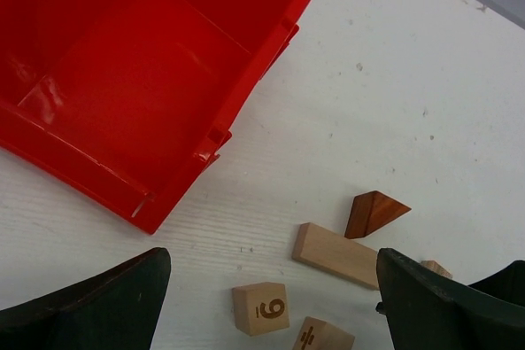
Question: Moving the gripper left: does that take it toward the red plastic bin near (125, 93)?
Answer: Yes.

Question: Hey, if I nudge the gripper 6 cm forward, are the fingertips going to end up short of the red plastic bin near (125, 93)?
Answer: Yes.

Question: To drag the red plastic bin near (125, 93) across to the small block near (260, 303), does it go up or down in the image?
Answer: Down.

